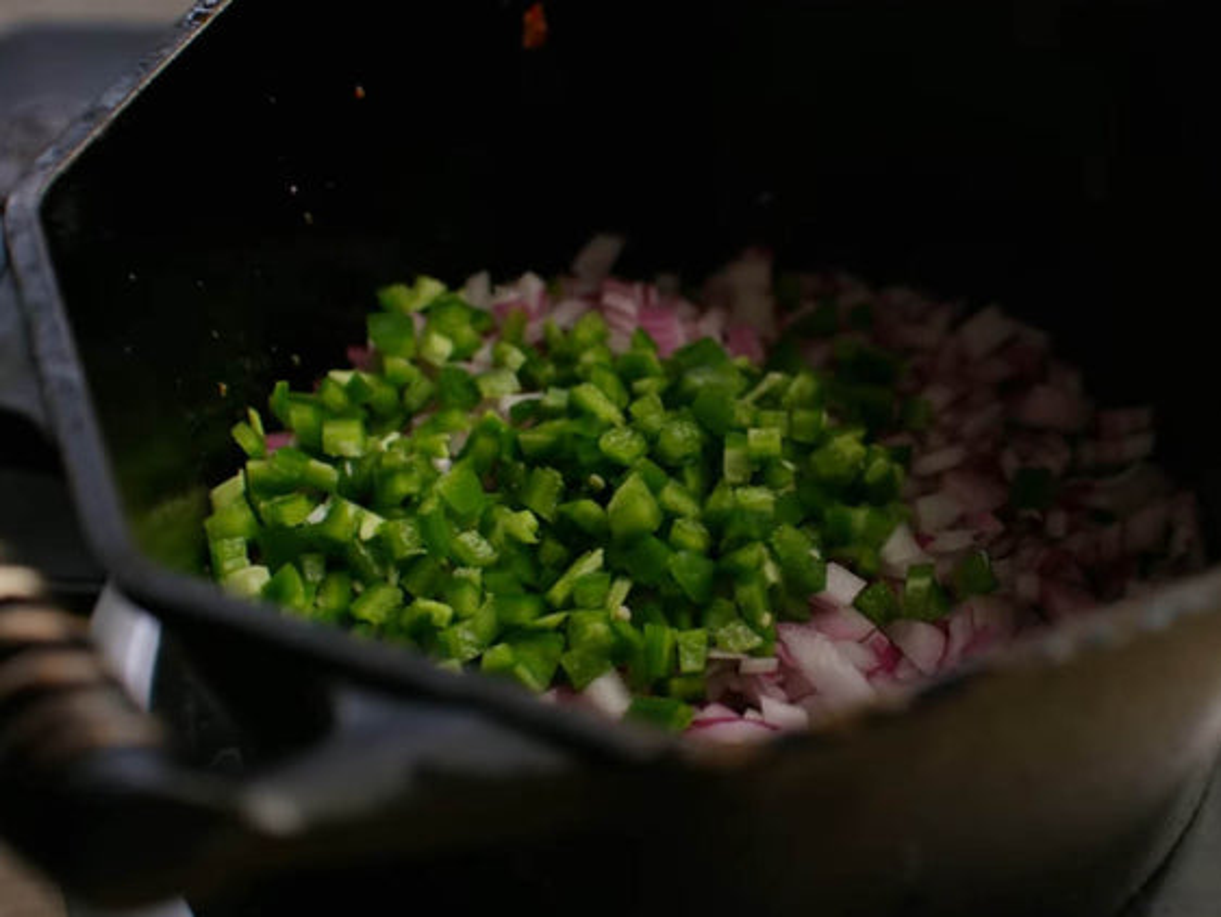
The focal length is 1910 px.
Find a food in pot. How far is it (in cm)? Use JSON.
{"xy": [700, 490], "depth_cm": 35.4}
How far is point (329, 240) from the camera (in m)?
0.37
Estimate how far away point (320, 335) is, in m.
0.37
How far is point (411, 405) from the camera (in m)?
0.37
